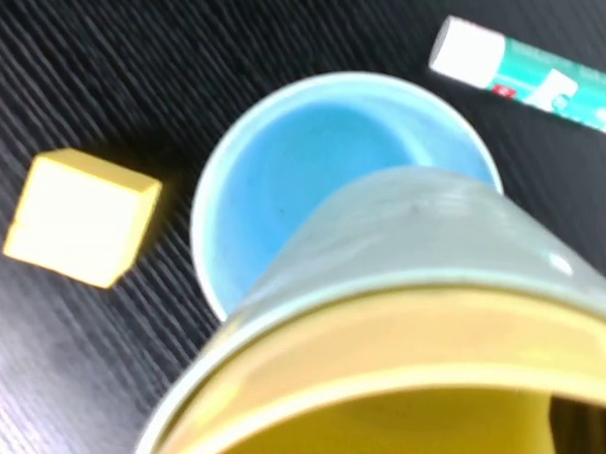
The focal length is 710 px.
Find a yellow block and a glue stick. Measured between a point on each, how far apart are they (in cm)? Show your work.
Yellow block: at (85, 208), depth ≈ 24.6 cm
Glue stick: at (476, 56), depth ≈ 26.7 cm
Difference in the image plane ≈ 14.8 cm
Depth difference = 26.7 - 24.6 = 2.1 cm
Total distance = √(difference in the image plane² + depth difference²) = √(14.8² + 2.1²) = 14.9 cm
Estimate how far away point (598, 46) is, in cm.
28.5
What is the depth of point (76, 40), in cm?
27.2
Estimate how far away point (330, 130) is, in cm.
27.4
